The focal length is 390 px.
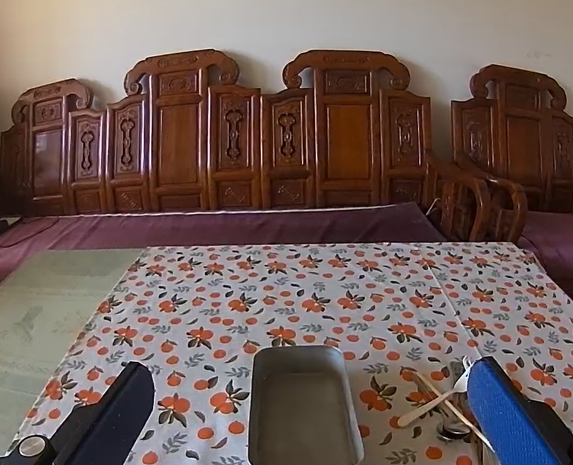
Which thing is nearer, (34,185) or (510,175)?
(510,175)

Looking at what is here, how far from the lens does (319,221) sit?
4.663ft

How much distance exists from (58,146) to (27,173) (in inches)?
9.51

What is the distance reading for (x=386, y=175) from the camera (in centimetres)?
155.4

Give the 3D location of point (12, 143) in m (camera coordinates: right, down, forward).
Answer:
(-1.434, -0.482, 1.622)

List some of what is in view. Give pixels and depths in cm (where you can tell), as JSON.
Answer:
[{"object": "carved wooden sofa", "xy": [210, 178], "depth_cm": 159.4}, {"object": "glass-topped table", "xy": [16, 323]}, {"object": "empty grey metal tray", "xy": [302, 416], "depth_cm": 46.4}, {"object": "orange-print tablecloth", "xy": [311, 304], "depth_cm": 71.8}]

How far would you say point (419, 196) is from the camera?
1.561 meters

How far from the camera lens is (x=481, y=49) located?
4.711 feet

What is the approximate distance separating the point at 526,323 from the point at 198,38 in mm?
1588

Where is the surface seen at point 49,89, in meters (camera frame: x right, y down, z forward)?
(-1.169, -0.713, 1.555)

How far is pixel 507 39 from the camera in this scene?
1404 mm

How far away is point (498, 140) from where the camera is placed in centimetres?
148.8

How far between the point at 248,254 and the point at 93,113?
1208mm

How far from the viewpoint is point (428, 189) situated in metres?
1.516

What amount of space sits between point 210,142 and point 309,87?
47.1 cm

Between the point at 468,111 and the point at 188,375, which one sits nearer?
the point at 188,375

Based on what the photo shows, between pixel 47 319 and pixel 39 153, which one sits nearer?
pixel 47 319

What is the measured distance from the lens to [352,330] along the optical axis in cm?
63.9
